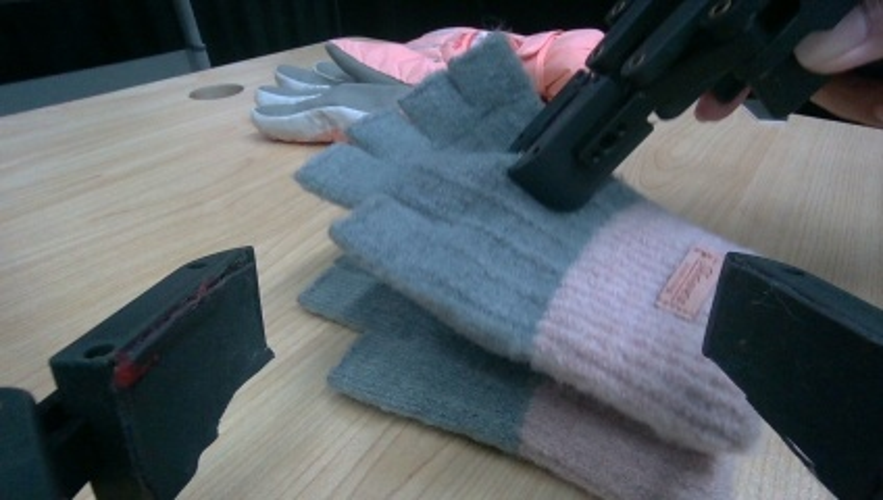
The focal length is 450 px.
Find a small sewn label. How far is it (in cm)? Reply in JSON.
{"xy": [688, 288], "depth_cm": 12.6}
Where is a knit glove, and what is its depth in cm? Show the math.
Pixel: (544, 280)
Edge pixels: (386, 112), (753, 439)
Span in the image = sqrt((753 - 386)^2 + (439 - 112)^2) = 492 px
Real span: about 14.8 cm
Distance = focal length * real span / span in the image = 450 * 14.8 / 492 = 13.5 cm
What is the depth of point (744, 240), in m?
0.22
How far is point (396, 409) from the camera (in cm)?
14.2
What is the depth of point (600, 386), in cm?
11.4
